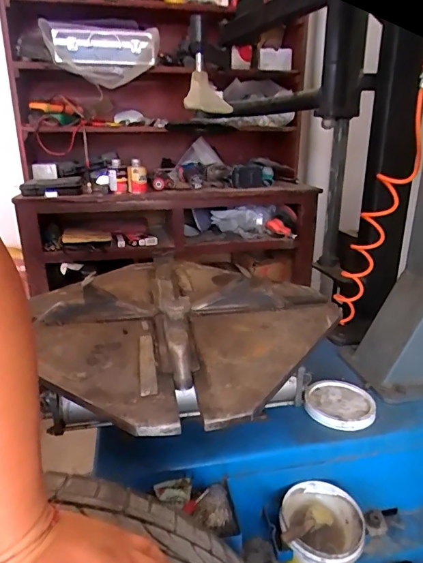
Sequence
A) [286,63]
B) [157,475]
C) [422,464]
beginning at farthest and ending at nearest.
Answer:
[286,63] → [422,464] → [157,475]

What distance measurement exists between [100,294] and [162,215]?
3.583ft

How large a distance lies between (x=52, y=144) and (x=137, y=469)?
3.949 ft

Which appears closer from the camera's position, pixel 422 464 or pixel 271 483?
pixel 271 483

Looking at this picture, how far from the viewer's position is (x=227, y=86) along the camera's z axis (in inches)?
61.30

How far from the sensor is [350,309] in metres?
1.04

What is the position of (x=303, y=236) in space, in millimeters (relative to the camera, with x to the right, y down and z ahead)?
(366, -181, 1617)

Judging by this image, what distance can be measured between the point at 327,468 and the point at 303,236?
3.533 ft

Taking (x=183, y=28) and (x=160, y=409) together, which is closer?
(x=160, y=409)

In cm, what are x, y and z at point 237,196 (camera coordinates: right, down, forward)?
(9.1, -30.1, 143.7)

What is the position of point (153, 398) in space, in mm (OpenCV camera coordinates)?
(-68, 138, 479)

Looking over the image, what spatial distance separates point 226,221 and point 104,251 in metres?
0.50

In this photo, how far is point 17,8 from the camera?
4.515 feet

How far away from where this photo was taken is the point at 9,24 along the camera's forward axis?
1.32 m

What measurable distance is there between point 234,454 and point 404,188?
63.6 centimetres

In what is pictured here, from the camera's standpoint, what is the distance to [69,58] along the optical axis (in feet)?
4.38

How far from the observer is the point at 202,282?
87.1 centimetres

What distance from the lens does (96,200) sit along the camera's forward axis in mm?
1322

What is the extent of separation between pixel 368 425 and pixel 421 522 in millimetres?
234

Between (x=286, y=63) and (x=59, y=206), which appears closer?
(x=59, y=206)

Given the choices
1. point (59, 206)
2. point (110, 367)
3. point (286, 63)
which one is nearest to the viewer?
point (110, 367)

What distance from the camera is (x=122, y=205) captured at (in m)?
1.35

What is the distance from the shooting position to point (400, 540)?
2.301ft
